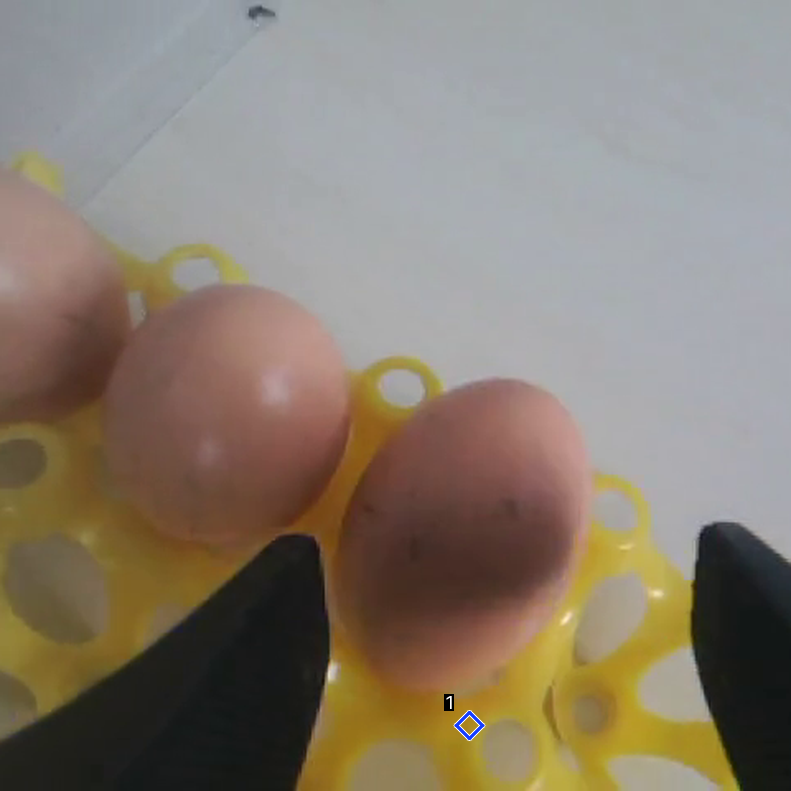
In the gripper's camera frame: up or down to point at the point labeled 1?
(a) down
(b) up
a
